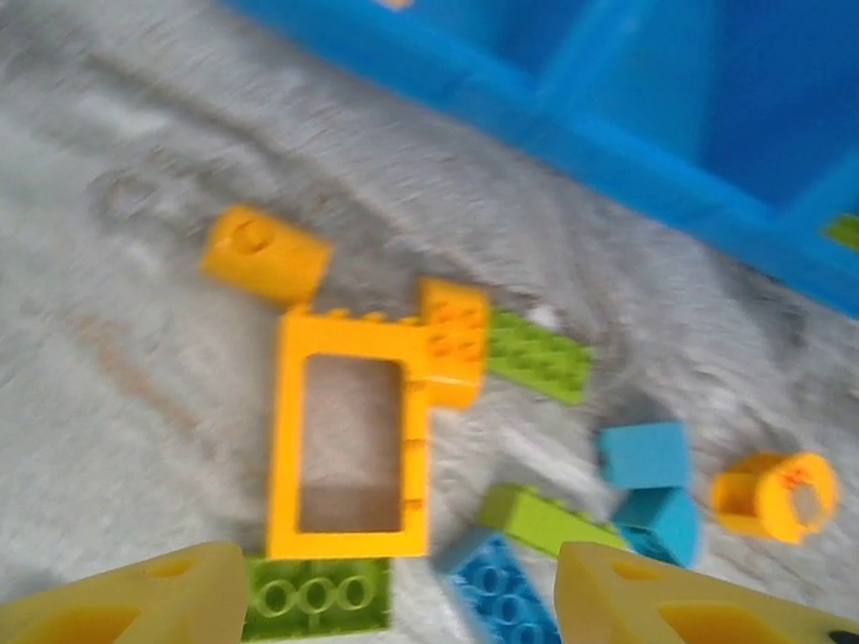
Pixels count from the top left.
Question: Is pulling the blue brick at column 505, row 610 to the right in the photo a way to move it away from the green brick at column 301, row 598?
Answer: yes

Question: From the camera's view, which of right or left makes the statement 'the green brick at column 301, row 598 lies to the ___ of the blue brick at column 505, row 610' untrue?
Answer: right

